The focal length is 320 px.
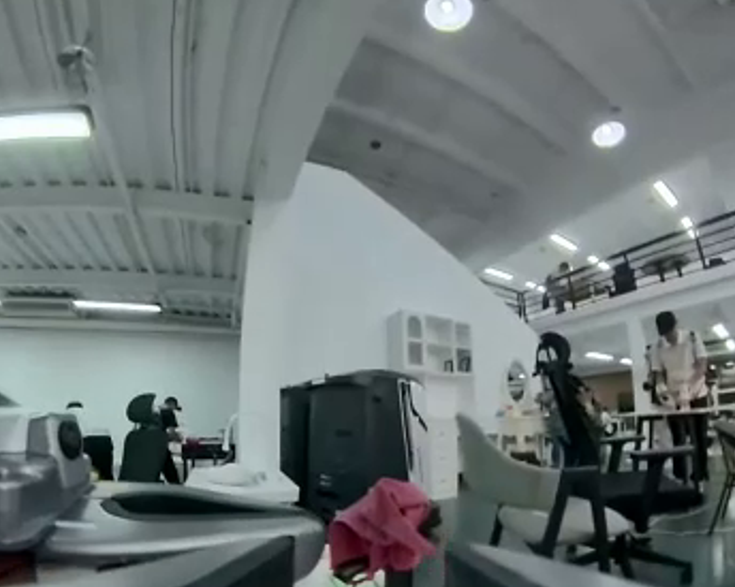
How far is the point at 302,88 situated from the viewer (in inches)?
61.55

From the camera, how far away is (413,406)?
178.3cm

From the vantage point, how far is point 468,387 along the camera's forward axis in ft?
11.020

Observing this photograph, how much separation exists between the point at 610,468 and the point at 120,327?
5.428m

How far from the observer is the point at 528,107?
5343mm

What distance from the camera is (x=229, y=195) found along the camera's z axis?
8.581ft

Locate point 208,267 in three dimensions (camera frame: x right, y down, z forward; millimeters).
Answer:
(-1887, -368, 3720)

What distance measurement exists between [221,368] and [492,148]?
643.5 centimetres

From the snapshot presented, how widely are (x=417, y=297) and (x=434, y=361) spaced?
0.771 meters

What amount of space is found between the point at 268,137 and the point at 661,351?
3.461m

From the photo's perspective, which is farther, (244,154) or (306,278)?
(306,278)

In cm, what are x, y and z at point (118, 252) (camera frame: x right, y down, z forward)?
(-273.3, -59.1, 317.0)

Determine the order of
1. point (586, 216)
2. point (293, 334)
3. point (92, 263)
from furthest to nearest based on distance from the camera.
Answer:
point (586, 216)
point (92, 263)
point (293, 334)

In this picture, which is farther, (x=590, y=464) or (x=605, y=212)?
(x=605, y=212)

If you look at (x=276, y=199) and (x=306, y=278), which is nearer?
(x=276, y=199)

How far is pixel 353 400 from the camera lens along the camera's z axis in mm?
1635

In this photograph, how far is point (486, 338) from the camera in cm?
389.7

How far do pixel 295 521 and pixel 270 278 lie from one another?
6.887ft

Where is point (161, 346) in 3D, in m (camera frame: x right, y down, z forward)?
(-2.951, 0.627, 4.132)

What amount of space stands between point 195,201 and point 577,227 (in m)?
7.118

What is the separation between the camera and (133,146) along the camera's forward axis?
6.447 ft

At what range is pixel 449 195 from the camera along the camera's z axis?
303.07 inches

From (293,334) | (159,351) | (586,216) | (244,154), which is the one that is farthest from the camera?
(586,216)
